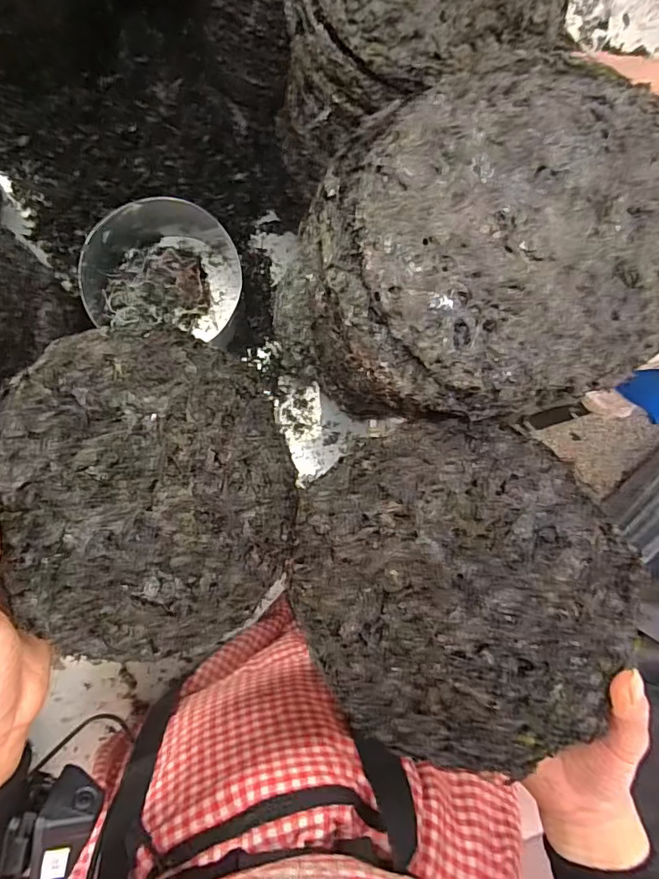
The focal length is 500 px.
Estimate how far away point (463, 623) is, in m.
0.29
